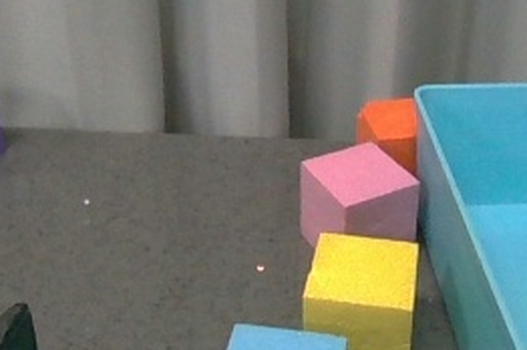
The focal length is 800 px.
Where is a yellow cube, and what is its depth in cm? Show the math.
Position in the image: (359, 292)
Opposite edges: (305, 306), (413, 316)
Apparent size = √((413 − 305)² + (316 − 306)²) = 108 px
Real size ≈ 5.9 cm
Depth = focal length × real size ÷ apparent size = 800 × 5.9 ÷ 108 = 43.7 cm
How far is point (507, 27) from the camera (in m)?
0.708
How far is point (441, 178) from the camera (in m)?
0.500
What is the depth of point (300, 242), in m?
0.579
